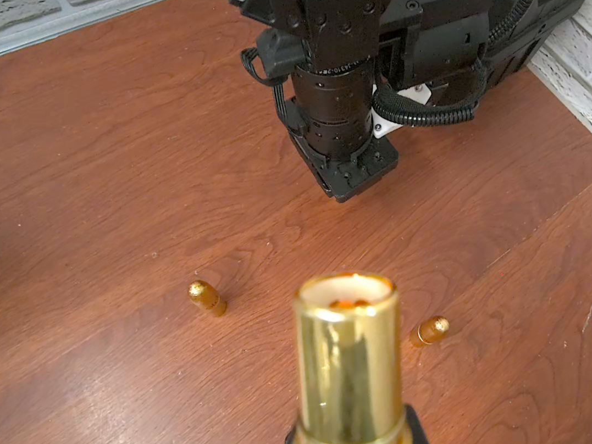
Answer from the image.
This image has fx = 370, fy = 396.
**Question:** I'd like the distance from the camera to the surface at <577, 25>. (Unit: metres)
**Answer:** About 0.429 metres

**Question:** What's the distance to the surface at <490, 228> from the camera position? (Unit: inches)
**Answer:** About 15.4 inches

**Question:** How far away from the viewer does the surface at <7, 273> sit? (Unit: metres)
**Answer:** About 0.400 metres

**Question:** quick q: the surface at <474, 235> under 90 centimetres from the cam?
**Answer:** Yep

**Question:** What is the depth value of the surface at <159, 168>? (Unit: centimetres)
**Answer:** About 43.9 centimetres

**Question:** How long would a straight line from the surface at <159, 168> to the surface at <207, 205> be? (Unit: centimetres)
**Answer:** About 6.9 centimetres

